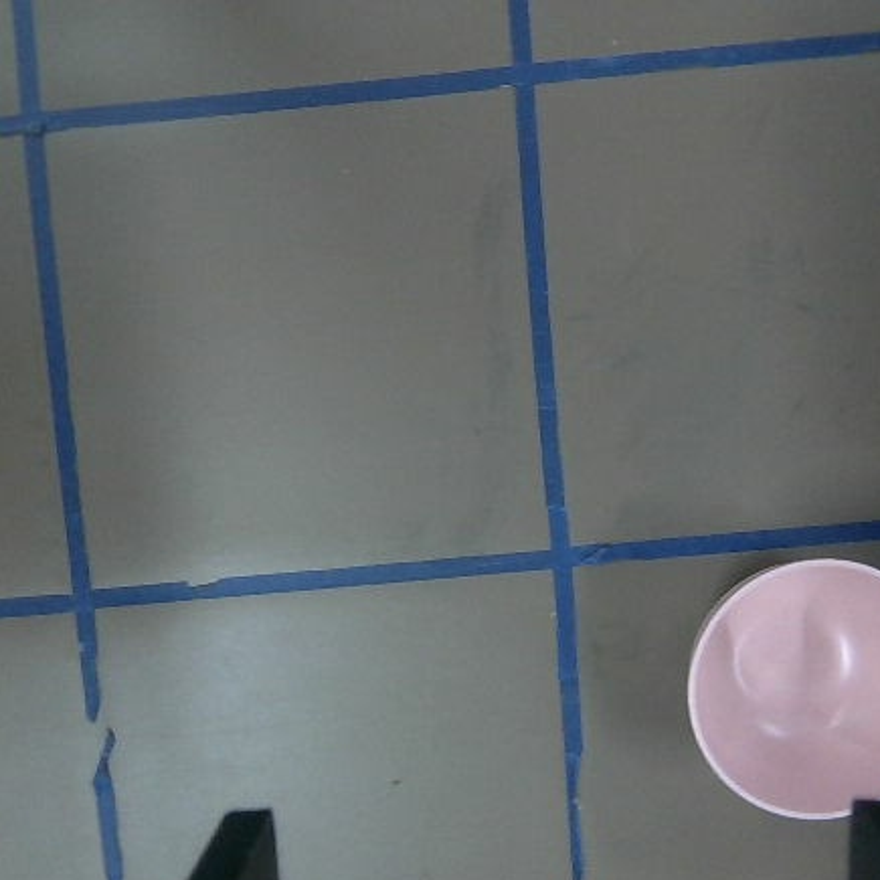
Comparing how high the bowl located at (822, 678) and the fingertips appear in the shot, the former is higher.
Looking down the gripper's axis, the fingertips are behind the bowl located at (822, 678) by 31 cm.
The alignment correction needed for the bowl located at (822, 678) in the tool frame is 15 cm right and 7 cm down.
